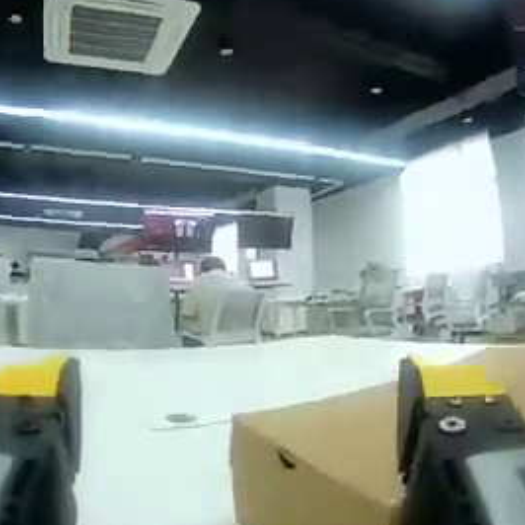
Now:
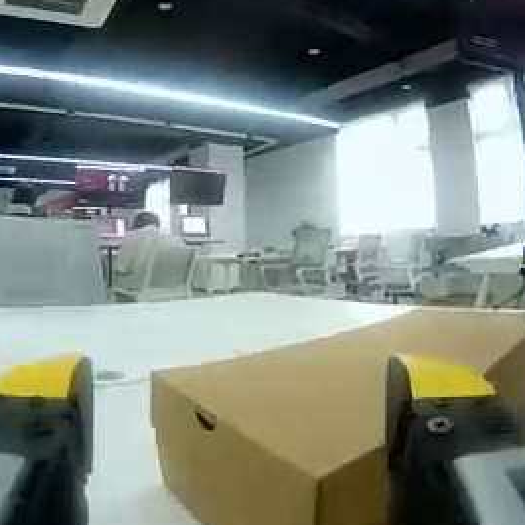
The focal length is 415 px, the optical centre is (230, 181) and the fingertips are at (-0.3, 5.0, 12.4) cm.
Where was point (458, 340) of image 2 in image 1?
[519, 373]
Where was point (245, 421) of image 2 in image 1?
[322, 459]
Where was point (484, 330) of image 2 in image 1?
out of view
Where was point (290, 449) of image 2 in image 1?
[364, 483]
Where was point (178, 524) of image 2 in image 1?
out of view
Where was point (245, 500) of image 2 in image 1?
out of view
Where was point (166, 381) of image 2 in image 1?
[245, 424]
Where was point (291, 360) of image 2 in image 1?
[366, 401]
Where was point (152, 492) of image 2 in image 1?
out of view
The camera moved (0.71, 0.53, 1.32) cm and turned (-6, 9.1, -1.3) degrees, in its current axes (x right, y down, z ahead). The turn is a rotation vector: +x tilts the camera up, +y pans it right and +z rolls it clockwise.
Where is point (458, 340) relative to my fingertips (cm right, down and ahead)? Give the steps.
Same point in image 1: (519, 373)
Lens distortion: too large to triangulate
Depth by eye: about 26.5 cm
Right of the camera: about 17.5 cm
Down from the camera: about 12.1 cm
Offset = (right, down, depth) - fingertips = (17.5, 12.1, 26.5) - (-0.3, 5.0, 12.4) = (17.8, 7.1, 14.1) cm
Between the fingers? no
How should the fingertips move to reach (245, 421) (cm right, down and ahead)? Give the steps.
Same point in image 1: (322, 459)
Lens distortion: too large to triangulate
Depth by eye: about 17.0 cm
Right of the camera: about 0.7 cm
Down from the camera: about 11.2 cm
Offset = (right, down, depth) - fingertips = (0.7, 11.2, 17.0) - (-0.3, 5.0, 12.4) = (1.0, 6.2, 4.6) cm
Between the fingers? no
